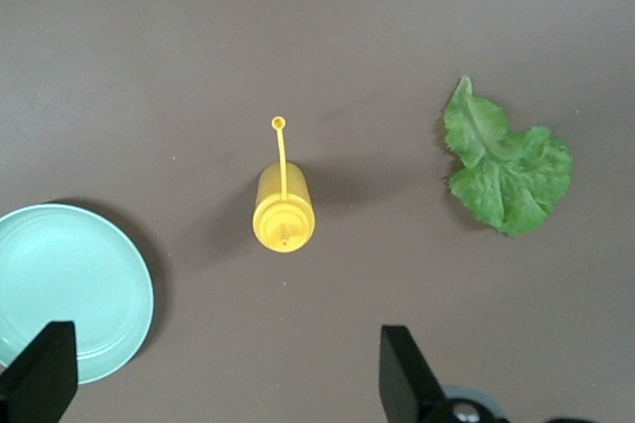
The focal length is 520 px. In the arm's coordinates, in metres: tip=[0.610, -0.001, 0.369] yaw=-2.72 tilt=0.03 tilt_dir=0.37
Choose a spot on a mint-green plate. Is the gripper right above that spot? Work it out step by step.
Mint-green plate: pixel (51, 260)
Where the gripper would land: (264, 164)
Error right in the image ≈ -0.227 m
Error up in the image ≈ -0.101 m
Image right, in the arm's axes = (cos(yaw), sin(yaw)) = (cos(-2.72), sin(-2.72)) = (-0.912, -0.409)
Image up, in the arm's axes = (-sin(yaw), cos(yaw)) = (0.409, -0.912)
Move = error right × image right + error up × image up = -0.227 × (-0.912, -0.409) + (-0.101) × (0.409, -0.912) = (0.166, 0.185) m
Goal = tip + move = (0.610, -0.001) + (0.166, 0.185) = (0.776, 0.184) m
Distance to move = √(0.166² + 0.185²) = 0.249 m
Lined up (within 0.02 m)? 0.249 ≥ 0.02, so no
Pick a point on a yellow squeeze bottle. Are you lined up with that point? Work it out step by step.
Yellow squeeze bottle: pixel (283, 220)
Where the gripper would land: (264, 164)
Error right in the image ≈ 0.018 m
Error up in the image ≈ -0.020 m
Image right, in the arm's axes = (cos(yaw), sin(yaw)) = (cos(-2.72), sin(-2.72)) = (-0.912, -0.409)
Image up, in the arm's axes = (-sin(yaw), cos(yaw)) = (0.409, -0.912)
Move = error right × image right + error up × image up = 0.018 × (-0.912, -0.409) + (-0.020) × (0.409, -0.912) = (-0.025, 0.011) m
Goal = tip + move = (0.610, -0.001) + (-0.025, 0.011) = (0.585, 0.010) m
Distance to move = √((-0.025)² + 0.011²) = 0.027 m
Lined up (within 0.02 m)? 0.027 ≥ 0.02, so no
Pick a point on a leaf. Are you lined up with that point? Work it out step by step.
Leaf: pixel (512, 180)
Where the gripper would land: (264, 164)
Error right in the image ≈ 0.251 m
Error up in the image ≈ -0.018 m
Image right, in the arm's axes = (cos(yaw), sin(yaw)) = (cos(-2.72), sin(-2.72)) = (-0.912, -0.409)
Image up, in the arm's axes = (-sin(yaw), cos(yaw)) = (0.409, -0.912)
Move = error right × image right + error up × image up = 0.251 × (-0.912, -0.409) + (-0.018) × (0.409, -0.912) = (-0.236, -0.086) m
Goal = tip + move = (0.610, -0.001) + (-0.236, -0.086) = (0.374, -0.087) m
Distance to move = √((-0.236)² + (-0.086)²) = 0.251 m
Lined up (within 0.02 m)? 0.251 ≥ 0.02, so no
